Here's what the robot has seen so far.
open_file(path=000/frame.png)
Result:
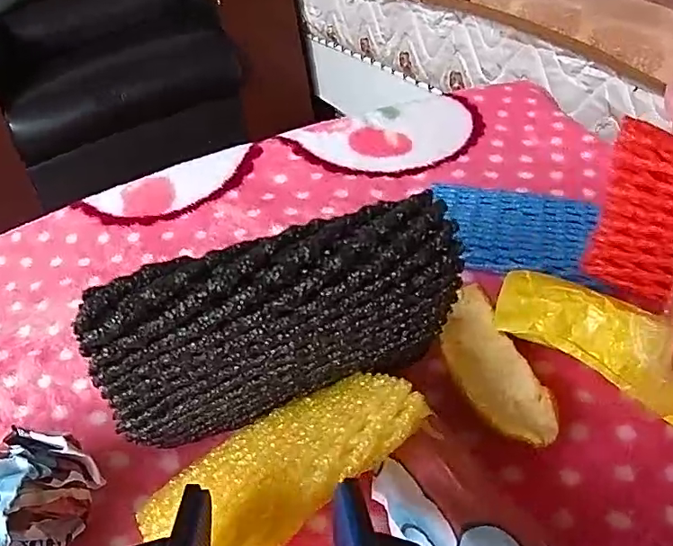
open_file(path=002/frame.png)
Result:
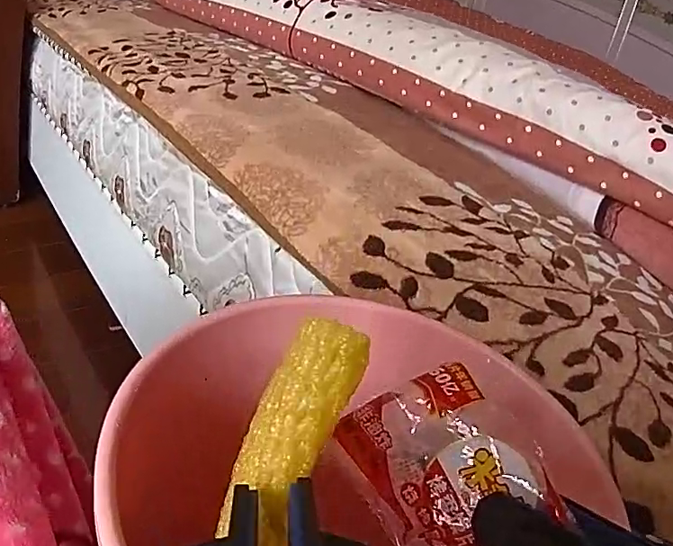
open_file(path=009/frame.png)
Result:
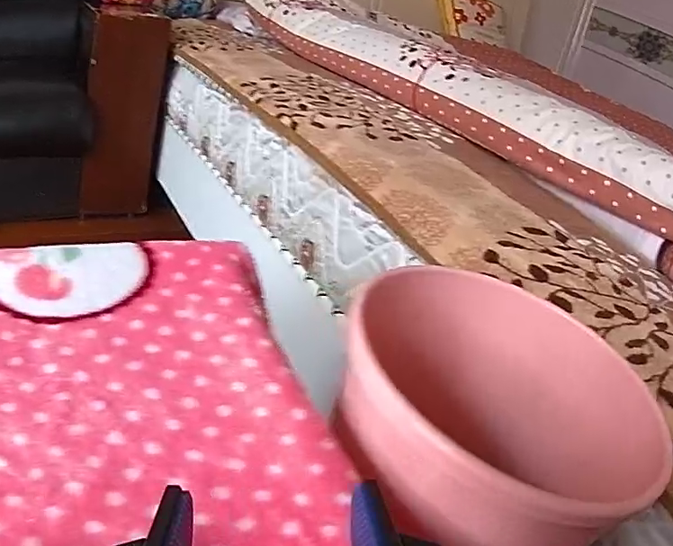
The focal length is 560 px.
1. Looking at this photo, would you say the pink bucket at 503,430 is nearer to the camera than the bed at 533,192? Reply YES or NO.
YES.
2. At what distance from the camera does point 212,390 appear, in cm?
Roughly 27.3 cm.
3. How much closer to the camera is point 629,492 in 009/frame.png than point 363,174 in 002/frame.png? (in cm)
20.2 cm.
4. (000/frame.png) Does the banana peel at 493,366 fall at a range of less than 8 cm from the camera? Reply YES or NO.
NO.
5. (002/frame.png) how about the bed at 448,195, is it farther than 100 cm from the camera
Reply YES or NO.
NO.
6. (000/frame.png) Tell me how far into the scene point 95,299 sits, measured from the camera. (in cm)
Roughly 11.5 cm.
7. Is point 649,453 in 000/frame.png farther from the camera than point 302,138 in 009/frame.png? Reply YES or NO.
NO.
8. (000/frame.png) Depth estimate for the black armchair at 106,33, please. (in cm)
Roughly 140.1 cm.
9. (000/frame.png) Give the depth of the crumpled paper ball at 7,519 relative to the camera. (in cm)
Roughly 11.4 cm.
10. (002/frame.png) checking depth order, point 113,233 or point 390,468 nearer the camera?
Point 390,468.
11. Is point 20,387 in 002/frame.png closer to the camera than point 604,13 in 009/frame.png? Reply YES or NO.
YES.
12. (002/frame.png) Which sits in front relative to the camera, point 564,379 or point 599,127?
Point 564,379.
